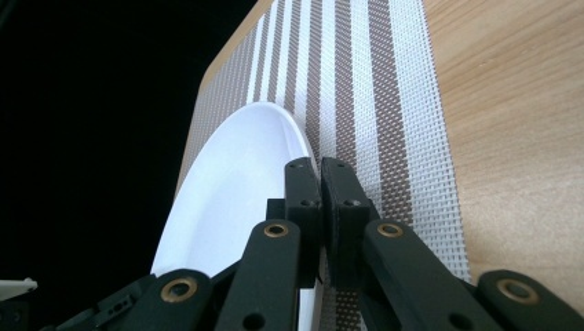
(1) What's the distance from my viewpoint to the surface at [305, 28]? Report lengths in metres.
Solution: 0.193 metres.
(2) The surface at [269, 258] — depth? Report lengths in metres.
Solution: 0.060 metres.
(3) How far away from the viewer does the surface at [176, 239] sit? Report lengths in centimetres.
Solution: 24.2 centimetres.
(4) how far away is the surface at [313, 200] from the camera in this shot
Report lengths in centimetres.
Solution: 7.8 centimetres.
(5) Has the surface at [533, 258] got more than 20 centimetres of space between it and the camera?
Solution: No.
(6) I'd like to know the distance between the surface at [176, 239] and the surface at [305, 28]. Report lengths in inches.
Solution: 7.3 inches.
